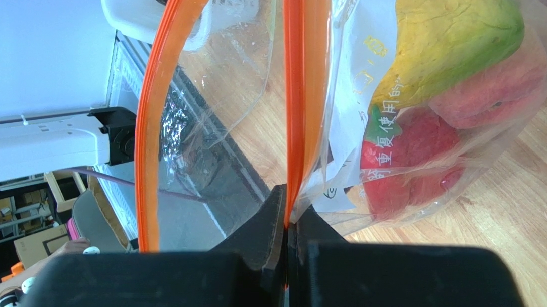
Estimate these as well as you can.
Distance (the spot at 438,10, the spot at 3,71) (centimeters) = 76.1
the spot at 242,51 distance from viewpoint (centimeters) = 44.2
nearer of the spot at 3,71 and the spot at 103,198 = spot at 3,71
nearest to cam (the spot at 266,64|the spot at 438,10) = spot at 438,10
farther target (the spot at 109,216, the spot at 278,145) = spot at 109,216
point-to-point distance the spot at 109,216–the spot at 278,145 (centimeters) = 118.7
